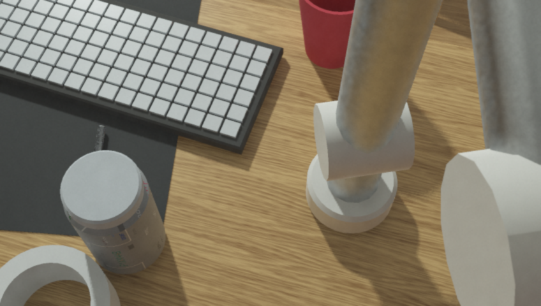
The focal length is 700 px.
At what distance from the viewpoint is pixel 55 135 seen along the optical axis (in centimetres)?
71.0

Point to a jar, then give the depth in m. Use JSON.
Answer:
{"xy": [113, 211], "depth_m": 0.538}

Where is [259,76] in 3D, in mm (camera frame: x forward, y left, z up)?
(723, 11, 79)

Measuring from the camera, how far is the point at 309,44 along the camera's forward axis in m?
0.72

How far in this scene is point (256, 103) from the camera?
2.328 ft

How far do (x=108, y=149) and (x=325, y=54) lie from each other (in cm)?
24.0

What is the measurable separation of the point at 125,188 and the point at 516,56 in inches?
15.15

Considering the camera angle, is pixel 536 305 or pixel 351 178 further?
pixel 351 178

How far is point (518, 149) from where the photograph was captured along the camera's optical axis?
21.9 cm

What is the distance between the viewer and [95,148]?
2.272 feet

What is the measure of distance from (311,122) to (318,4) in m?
0.13

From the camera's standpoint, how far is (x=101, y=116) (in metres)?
0.72

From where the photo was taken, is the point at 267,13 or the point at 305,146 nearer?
the point at 305,146

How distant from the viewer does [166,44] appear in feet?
2.43

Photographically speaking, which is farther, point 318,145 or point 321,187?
point 321,187

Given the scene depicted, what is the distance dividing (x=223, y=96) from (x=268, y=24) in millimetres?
116

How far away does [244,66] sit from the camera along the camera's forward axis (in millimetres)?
727

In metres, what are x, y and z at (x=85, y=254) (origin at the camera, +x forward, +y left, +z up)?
(0.602, 0.159, -0.087)
